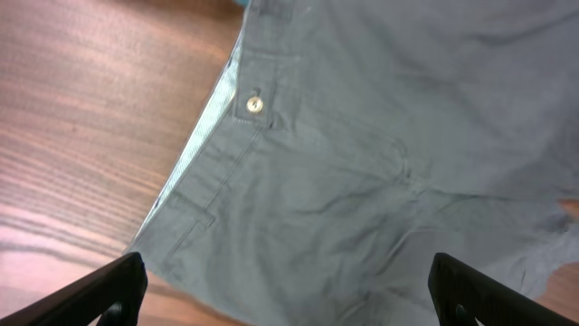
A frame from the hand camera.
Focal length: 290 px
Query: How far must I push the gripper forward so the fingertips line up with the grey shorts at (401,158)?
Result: around 23.1 cm
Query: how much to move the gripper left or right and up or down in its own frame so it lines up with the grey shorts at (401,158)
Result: right 12.6 cm / down 6.9 cm
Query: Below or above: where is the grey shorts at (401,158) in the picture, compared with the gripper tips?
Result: above
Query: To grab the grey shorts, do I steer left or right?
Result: right
